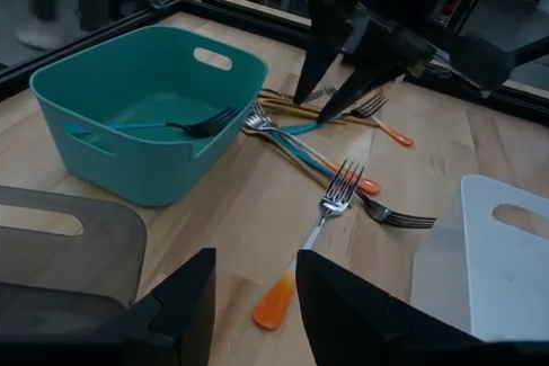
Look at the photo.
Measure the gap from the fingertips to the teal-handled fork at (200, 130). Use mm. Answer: 304 millimeters, roughly.
